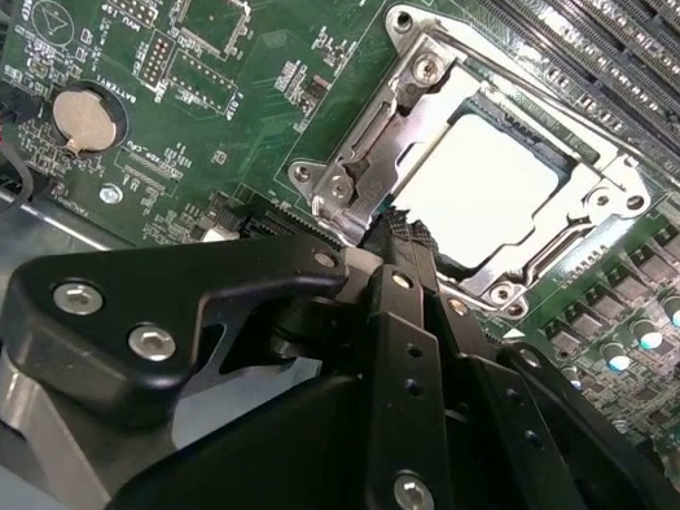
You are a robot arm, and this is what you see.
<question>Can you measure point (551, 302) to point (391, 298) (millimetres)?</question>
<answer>104 mm</answer>
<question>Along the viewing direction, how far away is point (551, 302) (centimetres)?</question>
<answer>18.8 cm</answer>
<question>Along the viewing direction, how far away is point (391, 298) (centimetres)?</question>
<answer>11.0 cm</answer>
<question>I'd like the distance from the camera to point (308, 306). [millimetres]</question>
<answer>107 mm</answer>
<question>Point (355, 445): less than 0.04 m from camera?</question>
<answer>Nope</answer>
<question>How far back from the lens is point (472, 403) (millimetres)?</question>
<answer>92 mm</answer>
